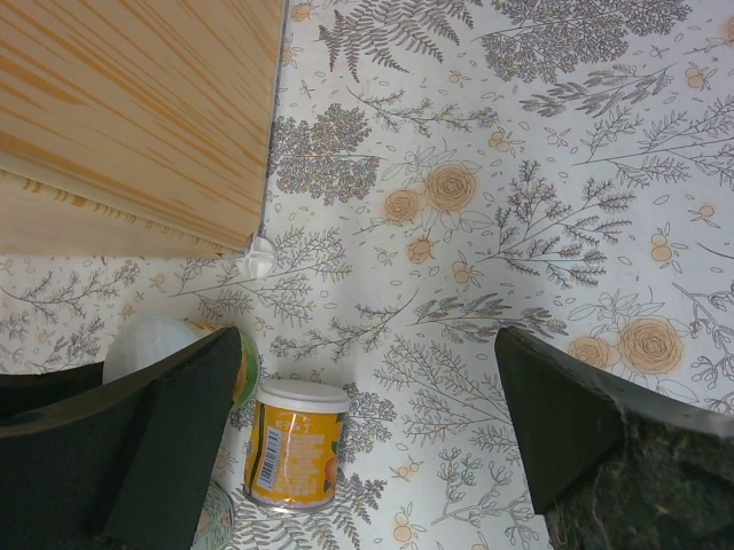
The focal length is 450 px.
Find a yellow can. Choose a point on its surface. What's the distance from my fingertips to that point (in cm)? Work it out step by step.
Where the fingertips would meet: at (368, 336), depth ≈ 14.9 cm
Yellow can: at (299, 415), depth ≈ 28.8 cm
Forward = object depth − fingertip depth = 28.8 − 14.9 = 13.9 cm
Right of the fingertips ≈ -4.5 cm
Down from the fingertips ≈ 6.8 cm
Total distance = √(forward² + right² + down²) = √(13.9² + (-4.5)² + 6.8²) = 16.1 cm
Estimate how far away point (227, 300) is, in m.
0.383
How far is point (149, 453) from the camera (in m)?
0.092
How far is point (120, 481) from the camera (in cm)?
8.1
